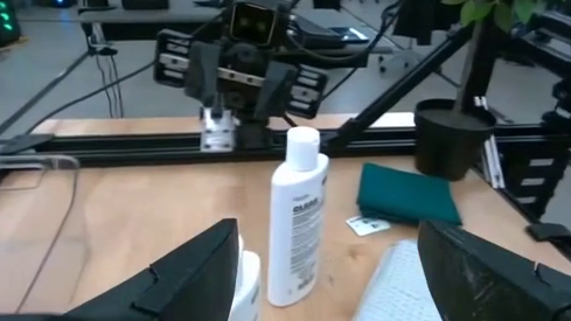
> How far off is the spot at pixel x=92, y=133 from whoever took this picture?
65.8 cm
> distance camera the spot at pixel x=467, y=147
54.5 cm
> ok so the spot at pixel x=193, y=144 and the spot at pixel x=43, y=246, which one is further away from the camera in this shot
the spot at pixel x=193, y=144
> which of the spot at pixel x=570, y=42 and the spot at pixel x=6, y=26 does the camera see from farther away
the spot at pixel x=6, y=26
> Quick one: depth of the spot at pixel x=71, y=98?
299.8 cm
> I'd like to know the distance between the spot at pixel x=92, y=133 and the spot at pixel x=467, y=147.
61.1 cm
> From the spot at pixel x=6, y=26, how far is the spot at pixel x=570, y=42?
499.2 cm
